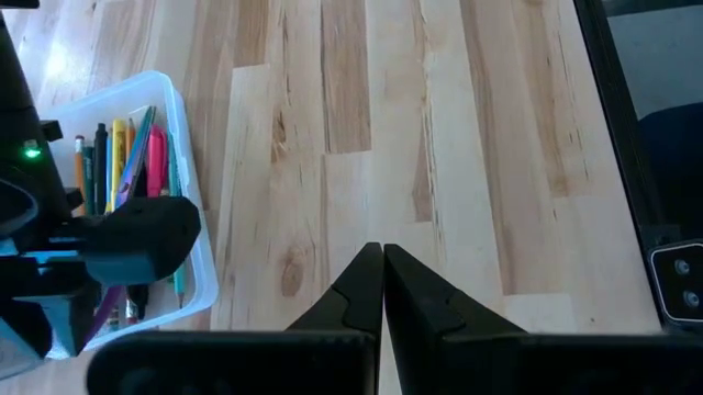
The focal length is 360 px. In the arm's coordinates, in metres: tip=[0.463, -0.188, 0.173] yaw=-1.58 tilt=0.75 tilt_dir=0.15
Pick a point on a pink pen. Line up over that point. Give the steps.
Pink pen: pixel (157, 159)
Going straight down, the gripper lands at: (401, 310)
Offset right in the picture ≈ -0.209 m
Offset up in the picture ≈ 0.129 m
Picture right, in the arm's axes = (cos(yaw), sin(yaw)) = (cos(-1.58), sin(-1.58)) = (-0.009, -1.000)
Picture up, in the arm's axes = (-sin(yaw), cos(yaw)) = (1.000, -0.009)
Move = offset right * picture right + offset up * picture up = -0.209 * (-0.009, -1.000) + 0.129 * (1.000, -0.009) = (0.131, 0.208) m
New position = tip + move = (0.463, -0.188) + (0.131, 0.208) = (0.594, 0.020) m
Distance to move = sqrt(0.131^2 + 0.208^2) = 0.246 m
Lined up already (within 0.02 m)? 0.246 >= 0.02, so no
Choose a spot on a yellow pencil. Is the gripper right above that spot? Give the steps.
Yellow pencil: pixel (118, 124)
Going straight down, the gripper lands at: (401, 310)
Offset right in the picture ≈ -0.259 m
Offset up in the picture ≈ 0.170 m
Picture right, in the arm's axes = (cos(yaw), sin(yaw)) = (cos(-1.58), sin(-1.58)) = (-0.009, -1.000)
Picture up, in the arm's axes = (-sin(yaw), cos(yaw)) = (1.000, -0.009)
Move = offset right * picture right + offset up * picture up = -0.259 * (-0.009, -1.000) + 0.170 * (1.000, -0.009) = (0.172, 0.257) m
New position = tip + move = (0.463, -0.188) + (0.172, 0.257) = (0.635, 0.069) m
Distance to move = sqrt(0.172^2 + 0.257^2) = 0.309 m
Lined up (within 0.02 m)? 0.309 >= 0.02, so no
